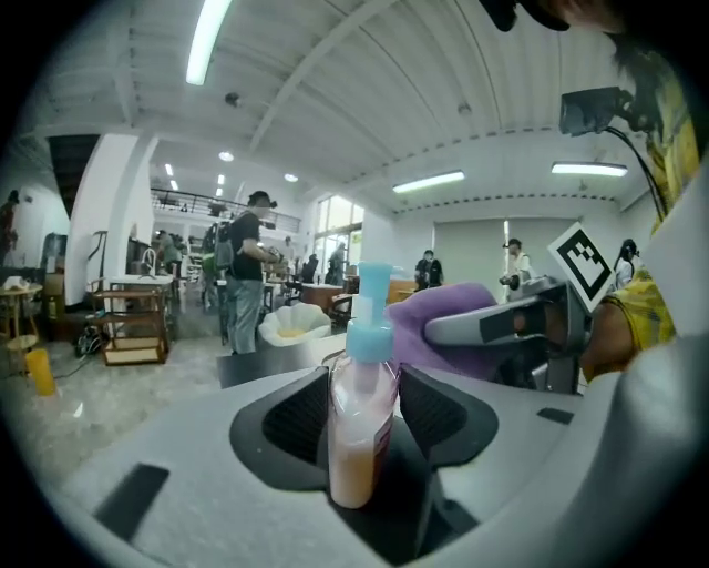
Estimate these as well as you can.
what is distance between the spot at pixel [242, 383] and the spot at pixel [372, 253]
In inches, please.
202.7 inches

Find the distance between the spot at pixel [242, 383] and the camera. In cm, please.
23.5 centimeters

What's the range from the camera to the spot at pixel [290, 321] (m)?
2.066 meters

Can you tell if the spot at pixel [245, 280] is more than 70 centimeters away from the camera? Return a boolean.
true

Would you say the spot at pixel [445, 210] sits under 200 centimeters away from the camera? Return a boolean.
false

